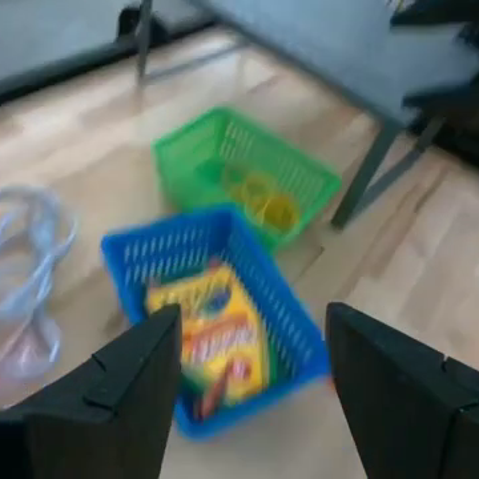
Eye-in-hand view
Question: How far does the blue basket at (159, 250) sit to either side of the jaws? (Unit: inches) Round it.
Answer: left by 2

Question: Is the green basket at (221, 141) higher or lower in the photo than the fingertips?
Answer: higher

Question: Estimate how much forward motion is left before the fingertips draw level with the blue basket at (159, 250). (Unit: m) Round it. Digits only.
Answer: 0.22

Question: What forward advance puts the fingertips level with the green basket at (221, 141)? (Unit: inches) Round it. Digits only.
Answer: 15

